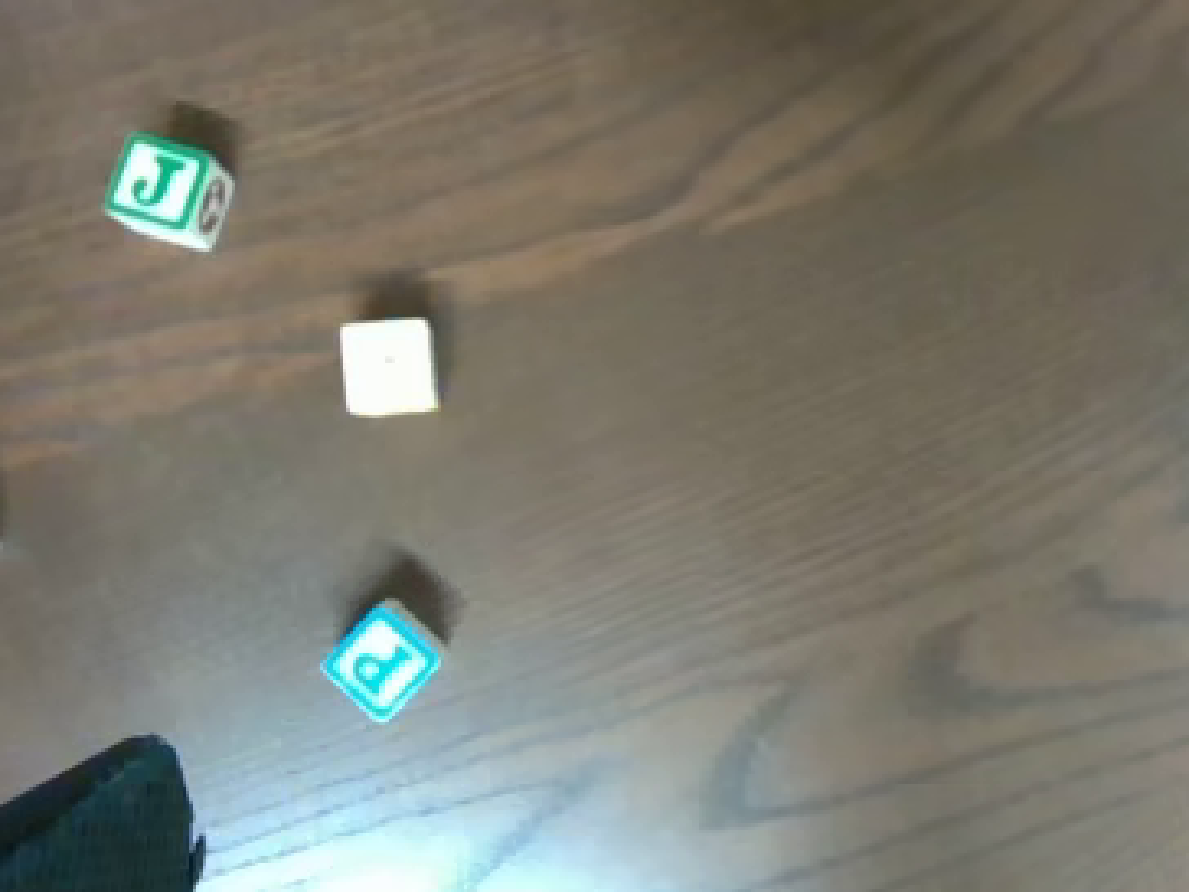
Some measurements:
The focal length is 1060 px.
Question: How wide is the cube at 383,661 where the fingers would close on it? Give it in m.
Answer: 0.03 m

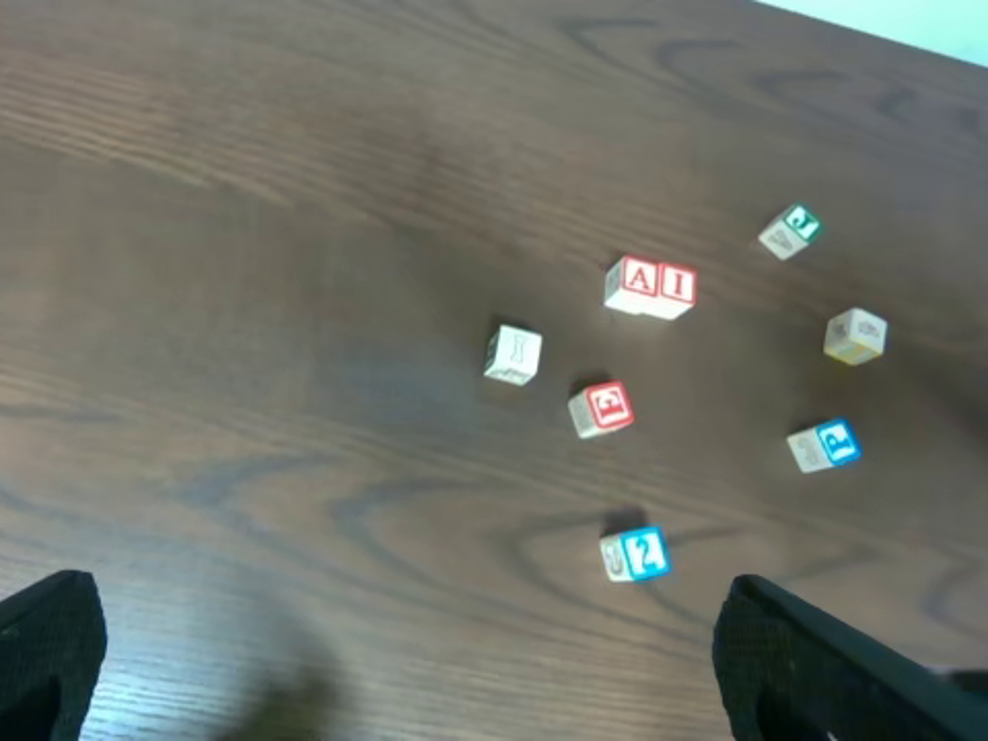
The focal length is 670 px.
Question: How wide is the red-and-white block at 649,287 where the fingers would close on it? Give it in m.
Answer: 0.04 m

